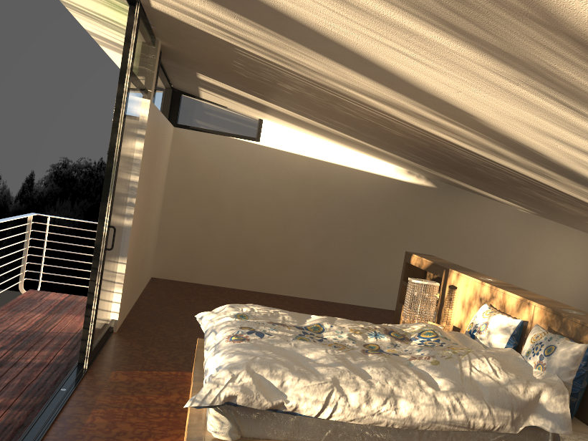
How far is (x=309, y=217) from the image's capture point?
855cm

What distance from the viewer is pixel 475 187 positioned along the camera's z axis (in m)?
8.15

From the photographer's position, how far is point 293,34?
371 centimetres

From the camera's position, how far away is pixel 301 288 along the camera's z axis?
861 centimetres

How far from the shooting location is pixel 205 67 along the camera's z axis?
5.88 m

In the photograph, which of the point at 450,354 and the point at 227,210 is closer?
the point at 450,354

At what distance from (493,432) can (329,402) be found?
2.81 ft

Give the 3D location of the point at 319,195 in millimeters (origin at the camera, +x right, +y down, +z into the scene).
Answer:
(340, -342, 8548)

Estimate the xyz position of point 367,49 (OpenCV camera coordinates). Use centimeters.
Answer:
(41, -94, 350)

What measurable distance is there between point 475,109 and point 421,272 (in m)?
3.15

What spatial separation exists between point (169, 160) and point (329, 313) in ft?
9.38

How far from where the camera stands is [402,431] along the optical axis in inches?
119

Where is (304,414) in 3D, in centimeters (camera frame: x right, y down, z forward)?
(5, 90, 293)

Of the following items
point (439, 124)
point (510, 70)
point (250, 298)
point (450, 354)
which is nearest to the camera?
point (510, 70)

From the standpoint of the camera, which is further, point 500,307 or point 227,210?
point 227,210

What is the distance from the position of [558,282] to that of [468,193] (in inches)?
75.7

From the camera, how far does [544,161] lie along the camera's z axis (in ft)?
16.1

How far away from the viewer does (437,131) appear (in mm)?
5164

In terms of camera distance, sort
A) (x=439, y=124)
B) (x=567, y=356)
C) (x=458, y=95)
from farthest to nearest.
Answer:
1. (x=439, y=124)
2. (x=458, y=95)
3. (x=567, y=356)

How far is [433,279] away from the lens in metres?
6.58

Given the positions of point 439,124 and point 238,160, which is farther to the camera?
point 238,160

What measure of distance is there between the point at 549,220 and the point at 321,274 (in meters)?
3.40

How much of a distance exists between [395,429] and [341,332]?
1037 mm
